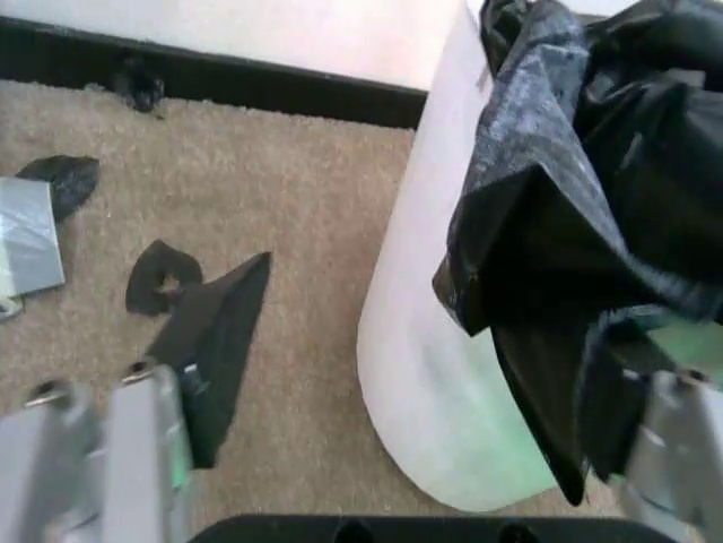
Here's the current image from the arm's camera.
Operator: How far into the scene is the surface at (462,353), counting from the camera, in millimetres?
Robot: 244 millimetres
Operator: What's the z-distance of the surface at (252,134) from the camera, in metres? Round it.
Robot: 0.48 metres
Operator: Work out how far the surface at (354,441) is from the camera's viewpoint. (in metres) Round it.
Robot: 0.34 metres
